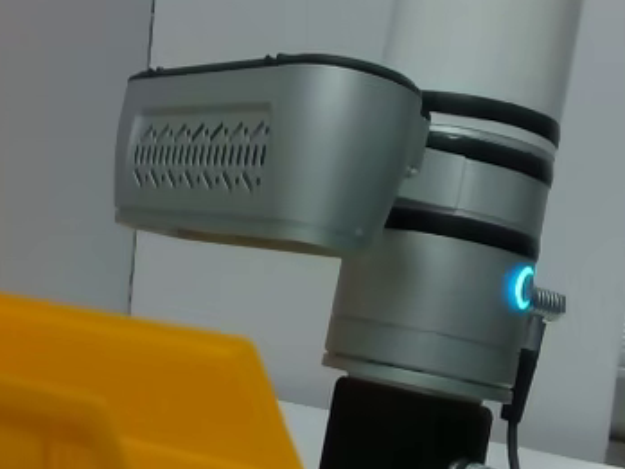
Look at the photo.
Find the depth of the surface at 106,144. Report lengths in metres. 0.854 metres, roughly.
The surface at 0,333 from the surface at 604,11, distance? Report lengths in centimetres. Roughly 51.0 centimetres in a straight line.
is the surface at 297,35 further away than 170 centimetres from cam no
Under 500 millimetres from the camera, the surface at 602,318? no
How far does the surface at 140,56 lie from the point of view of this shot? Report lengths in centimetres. 89.4 centimetres.
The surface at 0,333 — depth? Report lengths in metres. 0.554 metres, roughly.
